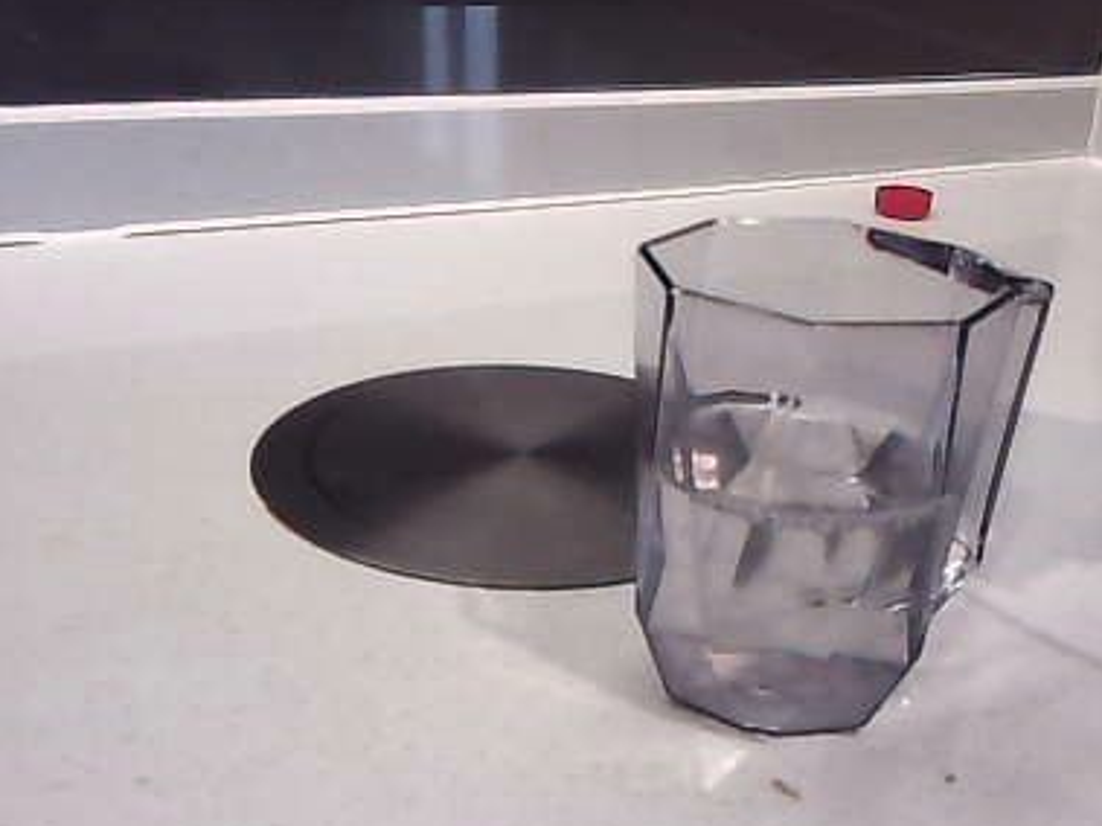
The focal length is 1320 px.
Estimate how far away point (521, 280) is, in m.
0.60
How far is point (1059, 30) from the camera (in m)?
0.93
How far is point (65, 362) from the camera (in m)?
0.47
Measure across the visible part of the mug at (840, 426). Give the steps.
Real span ~ 12.1 cm
Edges: (827, 730), (849, 222)
Span in the image = sqrt((849 - 827)**2 + (730 - 222)**2) = 508 px
